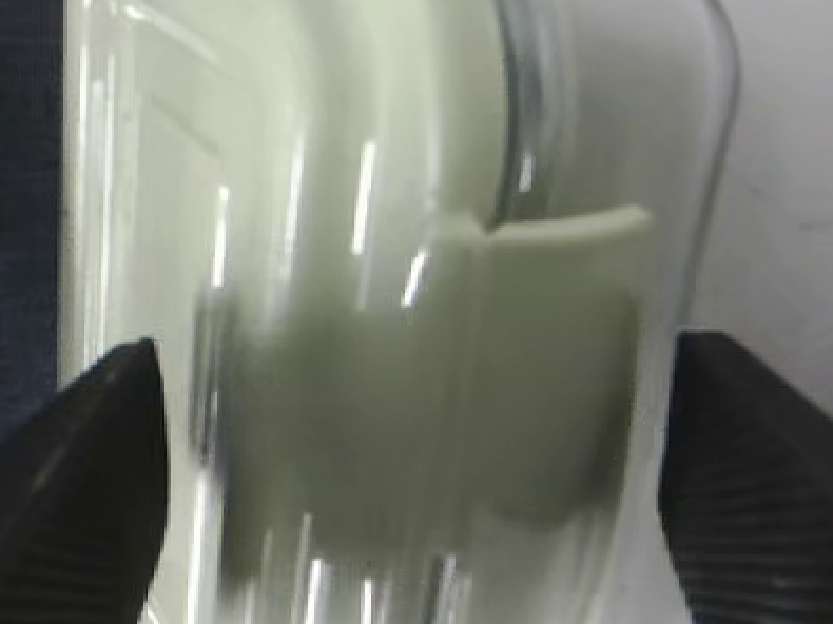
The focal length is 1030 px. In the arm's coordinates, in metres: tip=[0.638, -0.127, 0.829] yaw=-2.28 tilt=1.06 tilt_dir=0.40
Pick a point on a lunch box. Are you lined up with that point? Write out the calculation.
Lunch box: pixel (294, 140)
Where the gripper would land, going straight down: (412, 402)
Error right in the picture ≈ 0.009 m (measured in the arm's xy plane; from this camera angle, the point appears left of the landing spot)
Error up in the picture ≈ 0.030 m
Picture right, in the arm's axes = (cos(yaw), sin(yaw)) = (cos(-2.28), sin(-2.28)) = (-0.651, -0.759)
Picture up, in the arm's axes = (-sin(yaw), cos(yaw)) = (0.759, -0.651)
Move = error right × picture right + error up × picture up = 0.009 × (-0.651, -0.759) + 0.030 × (0.759, -0.651) = (0.017, -0.026) m
Target = tip + move = (0.638, -0.127) + (0.017, -0.026) = (0.655, -0.153) m
Distance to move = √(0.017² + (-0.026)²) = 0.031 m
Lined up (within 0.02 m)? 0.031 ≥ 0.02, so no
